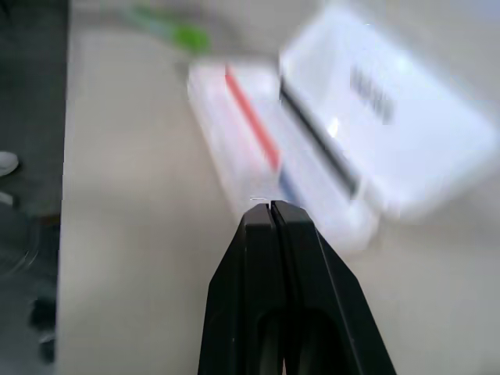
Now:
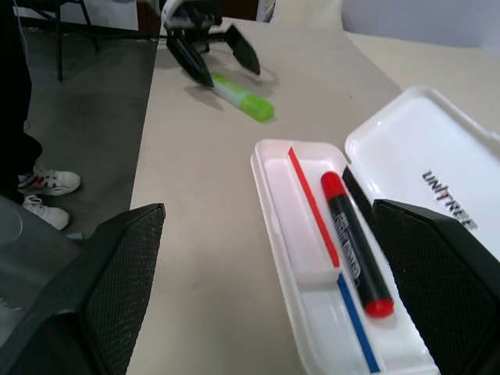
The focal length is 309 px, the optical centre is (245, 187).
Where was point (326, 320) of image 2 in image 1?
hidden
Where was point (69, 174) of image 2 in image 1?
[3, 154]
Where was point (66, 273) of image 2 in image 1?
on the gripper
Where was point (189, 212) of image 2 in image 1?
[132, 138]
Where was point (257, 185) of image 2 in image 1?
[197, 107]
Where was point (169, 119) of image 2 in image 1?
[97, 56]
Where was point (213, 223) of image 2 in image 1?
[158, 145]
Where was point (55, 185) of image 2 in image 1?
out of view
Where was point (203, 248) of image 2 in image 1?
[151, 167]
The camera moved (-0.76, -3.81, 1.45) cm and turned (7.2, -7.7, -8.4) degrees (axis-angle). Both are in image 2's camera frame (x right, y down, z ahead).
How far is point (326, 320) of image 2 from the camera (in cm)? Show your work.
In image 1: hidden, so can't triangulate
Estimated depth ~ 19.6 cm
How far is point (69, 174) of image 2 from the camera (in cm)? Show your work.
In image 1: (3, 154)
Lens distortion: small
Corrected for the turn = (3, 154) rotated by (-7.2, 7.7, 8.4) degrees = (70, 165)
Parallax in y = 165 - 174 = -9 px, too small to triangulate
Estimated depth ~ 119.1 cm
